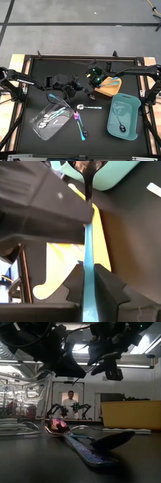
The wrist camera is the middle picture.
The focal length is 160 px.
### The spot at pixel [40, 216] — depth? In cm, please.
Somewhere near 10.0 centimeters.

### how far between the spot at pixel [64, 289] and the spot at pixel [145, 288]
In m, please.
I get 0.175 meters.

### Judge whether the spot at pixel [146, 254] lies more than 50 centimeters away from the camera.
No

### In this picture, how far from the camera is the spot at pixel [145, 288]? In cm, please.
Approximately 21.2 centimeters.

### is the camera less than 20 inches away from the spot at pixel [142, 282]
Yes

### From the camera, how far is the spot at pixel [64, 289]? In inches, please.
It's about 2.7 inches away.

